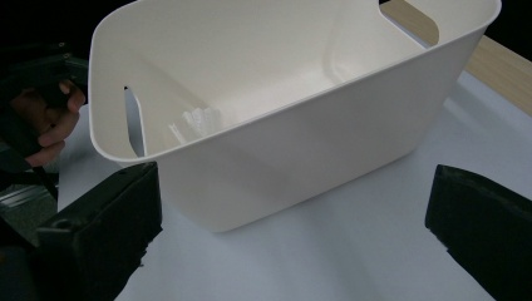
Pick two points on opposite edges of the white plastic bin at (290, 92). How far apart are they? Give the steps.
True size: about 25.1 cm
Edges: (90, 116), (436, 116)
Size in the image = 436 - 90 = 346 px
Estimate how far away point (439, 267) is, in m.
0.22
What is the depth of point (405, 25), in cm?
39.2
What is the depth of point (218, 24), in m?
0.28
